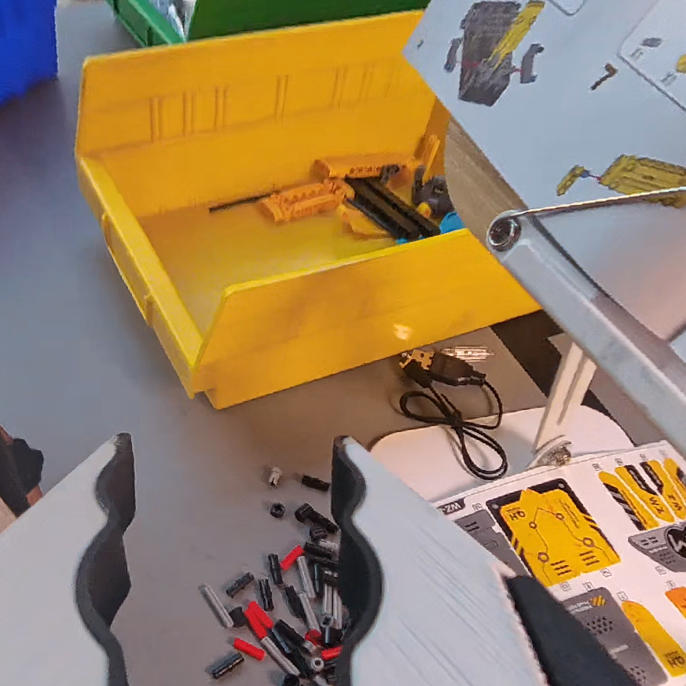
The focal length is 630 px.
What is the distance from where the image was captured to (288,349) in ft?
1.186

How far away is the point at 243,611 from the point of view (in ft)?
0.939

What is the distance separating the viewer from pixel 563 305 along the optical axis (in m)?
0.228

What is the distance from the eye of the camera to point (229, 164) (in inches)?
19.74

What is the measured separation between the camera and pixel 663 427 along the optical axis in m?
0.202

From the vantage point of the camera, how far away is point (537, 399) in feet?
1.421

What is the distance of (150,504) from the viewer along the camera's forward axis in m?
0.320

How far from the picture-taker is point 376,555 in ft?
0.313

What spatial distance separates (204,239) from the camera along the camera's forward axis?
479 mm
